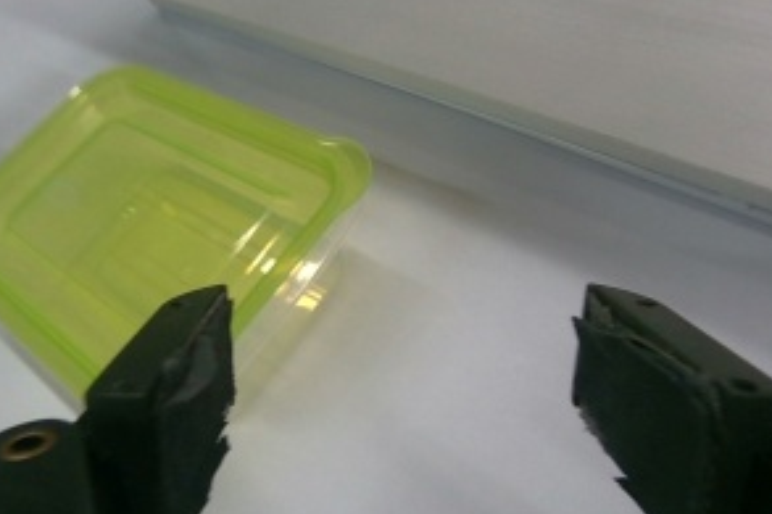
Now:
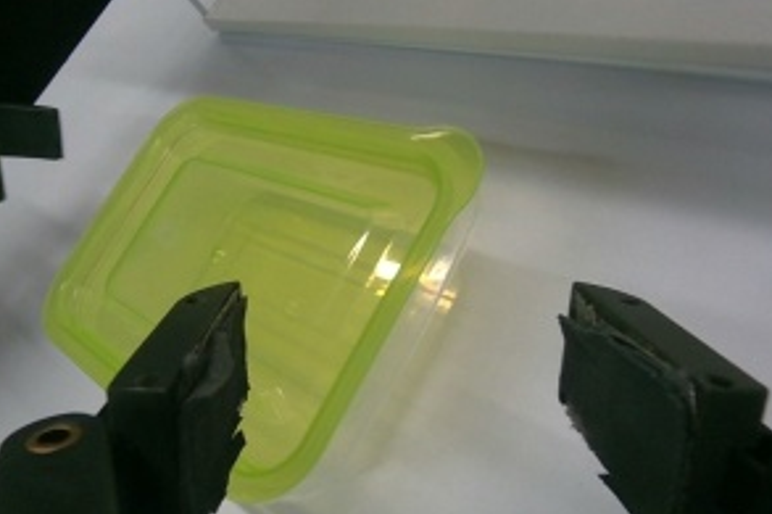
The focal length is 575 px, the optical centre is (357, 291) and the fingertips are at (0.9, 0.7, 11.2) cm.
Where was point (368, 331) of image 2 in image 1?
[247, 301]
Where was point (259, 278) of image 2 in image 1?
[160, 242]
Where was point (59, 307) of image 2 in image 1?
out of view
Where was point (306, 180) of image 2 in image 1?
[219, 160]
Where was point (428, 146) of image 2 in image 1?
[329, 152]
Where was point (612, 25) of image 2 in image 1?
[494, 89]
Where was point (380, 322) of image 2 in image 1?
[260, 296]
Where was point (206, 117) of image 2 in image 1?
[136, 84]
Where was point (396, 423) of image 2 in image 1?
[263, 384]
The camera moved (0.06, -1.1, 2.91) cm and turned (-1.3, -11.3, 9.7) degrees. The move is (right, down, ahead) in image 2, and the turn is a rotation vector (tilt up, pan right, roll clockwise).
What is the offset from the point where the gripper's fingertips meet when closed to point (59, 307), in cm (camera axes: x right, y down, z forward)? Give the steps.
Match in image 1: out of view, so can't triangulate
Depth ≈ 21.5 cm
Right of the camera = (x − centre x) × depth ÷ focal length = (59 − 357) × 21.5 ÷ 575 = -11.1 cm
Down from the camera = (y − centre y) × depth ÷ focal length = (307 − 291) × 21.5 ÷ 575 = 0.6 cm
From the fingertips = (right, down, depth) − fingertips = (-11.1, 0.6, 21.5) − (0.9, 0.7, 11.2) = (-12.0, -0.1, 10.3) cm
Between the fingers? no
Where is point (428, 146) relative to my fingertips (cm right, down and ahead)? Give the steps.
Match in image 1: (329, 152)
Lens distortion: small, but there's too little parallax to triangulate reliably
Depth ≈ 16.1 cm
Right of the camera = (x − centre x) × depth ÷ focal length = (428 − 357) × 16.1 ÷ 575 = 2.0 cm
Down from the camera = (y − centre y) × depth ÷ focal length = (146 − 291) × 16.1 ÷ 575 = -4.1 cm
From the fingertips = (right, down, depth) − fingertips = (2.0, -4.1, 16.1) − (0.9, 0.7, 11.2) = (1.1, -4.8, 4.9) cm
Between the fingers? no
